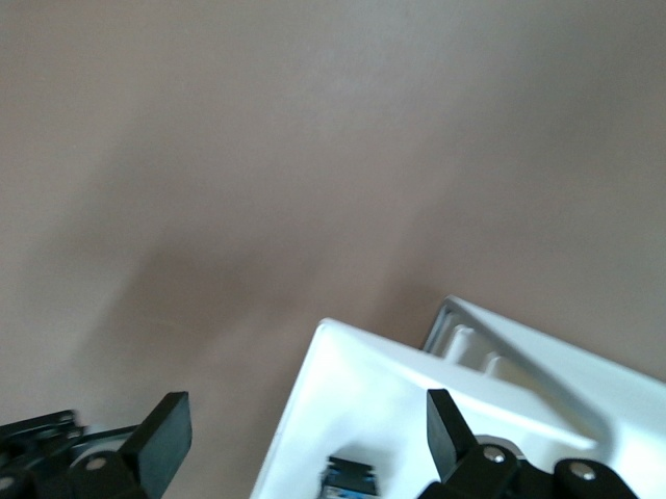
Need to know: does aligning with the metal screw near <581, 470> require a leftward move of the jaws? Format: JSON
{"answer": false}
